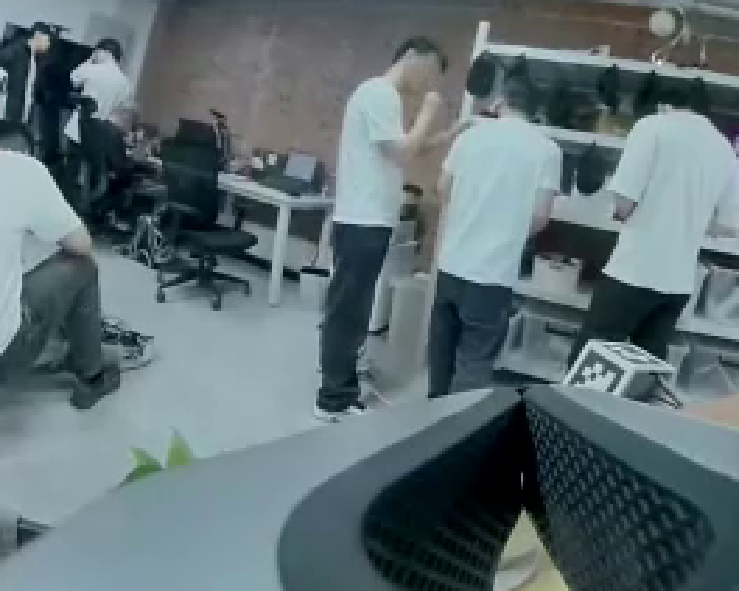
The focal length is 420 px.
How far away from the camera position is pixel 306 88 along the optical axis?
132.79 inches

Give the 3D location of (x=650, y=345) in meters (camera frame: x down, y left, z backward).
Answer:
(0.244, -1.012, -1.375)

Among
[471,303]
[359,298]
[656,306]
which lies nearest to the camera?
[656,306]

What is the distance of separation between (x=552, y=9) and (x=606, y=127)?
1.21m

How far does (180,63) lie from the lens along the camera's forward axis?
13.841 ft

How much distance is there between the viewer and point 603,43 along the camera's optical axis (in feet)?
6.90

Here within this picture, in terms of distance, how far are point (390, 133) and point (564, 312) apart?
125.8cm

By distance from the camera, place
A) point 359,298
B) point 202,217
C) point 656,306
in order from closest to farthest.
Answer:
point 656,306 < point 359,298 < point 202,217

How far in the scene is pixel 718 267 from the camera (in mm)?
1571

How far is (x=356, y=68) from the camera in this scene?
10.146 ft

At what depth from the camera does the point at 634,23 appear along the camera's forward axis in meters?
1.96

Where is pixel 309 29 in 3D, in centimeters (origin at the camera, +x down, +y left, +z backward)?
(-220.9, 65.1, -328.9)

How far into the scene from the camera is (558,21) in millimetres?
2220

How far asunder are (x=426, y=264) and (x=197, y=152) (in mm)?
1788

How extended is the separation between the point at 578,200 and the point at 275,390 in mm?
1710

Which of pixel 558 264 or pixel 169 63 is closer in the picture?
pixel 558 264

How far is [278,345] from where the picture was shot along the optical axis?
8.323 feet

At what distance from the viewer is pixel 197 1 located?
13.200ft

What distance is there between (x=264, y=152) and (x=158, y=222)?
116.9 centimetres

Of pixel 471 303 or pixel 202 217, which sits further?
pixel 202 217

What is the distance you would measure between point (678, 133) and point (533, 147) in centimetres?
53.7

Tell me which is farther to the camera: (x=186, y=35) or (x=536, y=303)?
(x=186, y=35)

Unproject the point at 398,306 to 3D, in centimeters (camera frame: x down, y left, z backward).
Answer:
(7.0, -17.4, -266.8)
